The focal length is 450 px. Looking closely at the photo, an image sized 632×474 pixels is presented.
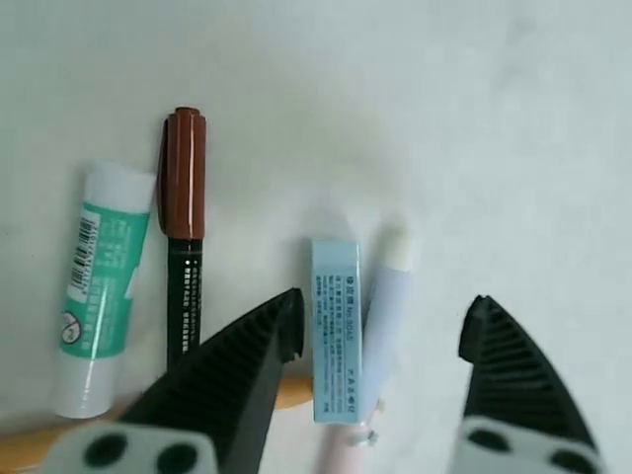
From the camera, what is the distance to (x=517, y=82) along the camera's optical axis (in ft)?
0.542

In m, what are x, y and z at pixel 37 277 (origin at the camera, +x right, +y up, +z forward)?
(-0.096, -0.016, 0.158)

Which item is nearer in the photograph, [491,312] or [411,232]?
[491,312]

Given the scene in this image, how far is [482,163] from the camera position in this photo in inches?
6.73

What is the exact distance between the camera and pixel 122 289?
0.143 metres

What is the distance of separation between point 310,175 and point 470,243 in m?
0.069

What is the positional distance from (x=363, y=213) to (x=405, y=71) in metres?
0.053

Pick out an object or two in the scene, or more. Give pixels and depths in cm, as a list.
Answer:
- green-and-white glue stick (100, 286): 13.9 cm
- pale pen (387, 286): 17.4 cm
- brown-capped pen (182, 227): 14.3 cm
- light blue eraser (336, 327): 14.9 cm

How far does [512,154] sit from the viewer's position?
171 millimetres

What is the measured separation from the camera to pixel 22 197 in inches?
5.97

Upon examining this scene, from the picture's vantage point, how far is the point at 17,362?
164mm

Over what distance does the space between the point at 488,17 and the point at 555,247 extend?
0.092m

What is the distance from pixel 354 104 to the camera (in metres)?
0.160

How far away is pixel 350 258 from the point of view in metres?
0.150

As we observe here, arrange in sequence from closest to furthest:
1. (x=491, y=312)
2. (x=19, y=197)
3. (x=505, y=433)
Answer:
(x=505, y=433)
(x=491, y=312)
(x=19, y=197)

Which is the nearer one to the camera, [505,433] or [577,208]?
[505,433]

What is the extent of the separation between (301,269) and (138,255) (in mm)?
59

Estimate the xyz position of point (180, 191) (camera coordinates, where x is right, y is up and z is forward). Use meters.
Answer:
(-0.042, 0.013, 0.142)
